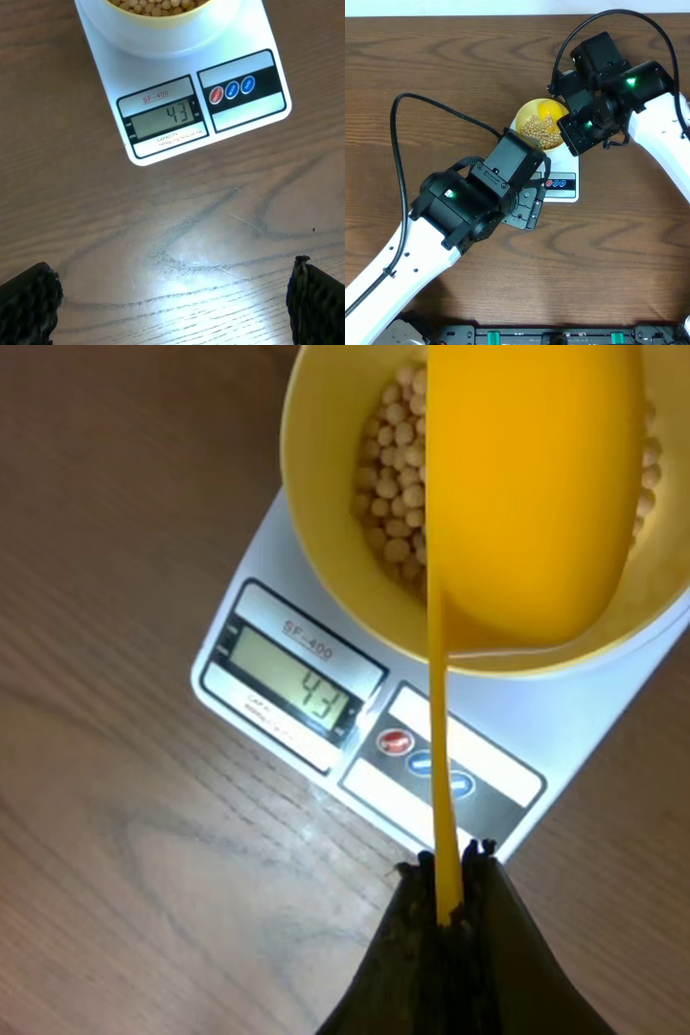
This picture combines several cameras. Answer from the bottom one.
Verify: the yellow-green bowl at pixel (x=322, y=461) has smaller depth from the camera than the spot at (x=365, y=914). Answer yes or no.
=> yes
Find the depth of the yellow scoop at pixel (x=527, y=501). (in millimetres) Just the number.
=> 93
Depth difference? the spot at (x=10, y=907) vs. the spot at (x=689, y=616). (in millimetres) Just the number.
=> 152
